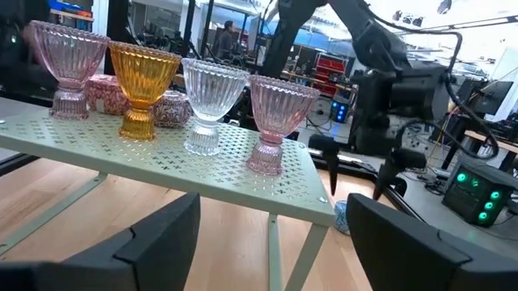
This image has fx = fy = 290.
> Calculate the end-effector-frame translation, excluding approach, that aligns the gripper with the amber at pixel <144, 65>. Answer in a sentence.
You point straight at the amber at pixel <144, 65> after moving 0.107 meters left and 0.044 meters up.
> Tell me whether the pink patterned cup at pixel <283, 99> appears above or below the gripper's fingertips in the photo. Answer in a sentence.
The pink patterned cup at pixel <283, 99> appears above the gripper's fingertips in the photo.
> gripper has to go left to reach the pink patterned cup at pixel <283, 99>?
No
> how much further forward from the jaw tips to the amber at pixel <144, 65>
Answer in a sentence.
Counting only the direction the gripper points, the amber at pixel <144, 65> is ahead of the jaw tips by 0.176 meters.
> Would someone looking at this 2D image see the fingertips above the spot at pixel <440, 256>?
Yes.
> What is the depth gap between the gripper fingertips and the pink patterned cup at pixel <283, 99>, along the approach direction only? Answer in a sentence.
The pink patterned cup at pixel <283, 99> lies ahead of the gripper tips, along the gripper axis, by 0.155 meters.
